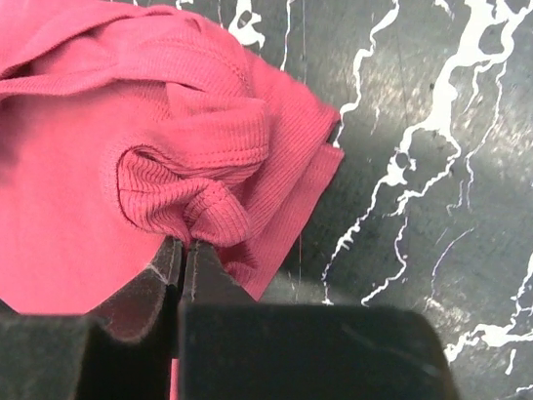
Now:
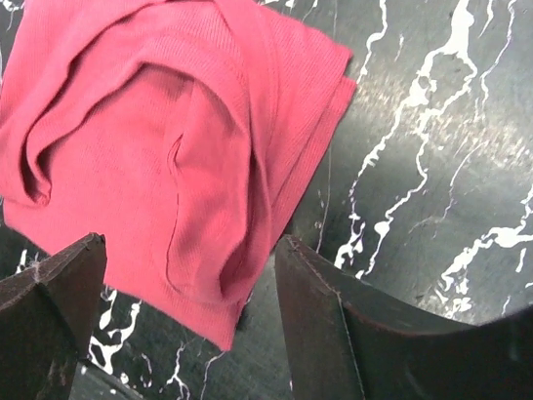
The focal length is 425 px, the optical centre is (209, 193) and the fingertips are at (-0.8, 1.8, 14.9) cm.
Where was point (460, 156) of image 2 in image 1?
[442, 244]
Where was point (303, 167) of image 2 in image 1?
[280, 239]
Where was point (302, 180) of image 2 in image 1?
[277, 255]
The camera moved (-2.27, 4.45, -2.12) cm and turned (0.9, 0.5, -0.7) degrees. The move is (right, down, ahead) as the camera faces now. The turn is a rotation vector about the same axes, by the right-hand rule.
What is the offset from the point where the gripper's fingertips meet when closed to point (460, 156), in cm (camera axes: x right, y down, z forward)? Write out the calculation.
Match in image 1: (442, 244)
Lens distortion: small
With the camera's turn undone = (442, 244) rotated by (-0.9, -0.5, 0.7) degrees = (437, 253)
Disparity in y = 253 - 156 = 97 px
Pixels from centre = 253 - 193 = 60 px
Depth = (focal length * move down - pixels from centre * move ahead) / disparity = (425 * 4.45 - 60 * (-2.12)) / 97 = (1891.25 - (-127.2)) / 97 = 2018.45 / 97 = 20.8 cm
Right of the camera = (x - centre x) * depth / focal length = (460 - 209) * 20.8 / 425 = 12.3 cm
Down from the camera = (y - centre y) * depth / focal length = (156 - 193) * 20.8 / 425 = -1.8 cm
From the fingertips = (right, down, depth) - fingertips = (12.3, -1.8, 20.8) - (-0.8, 1.8, 14.9) = (13.1, -3.6, 5.9) cm
Between the fingers? no
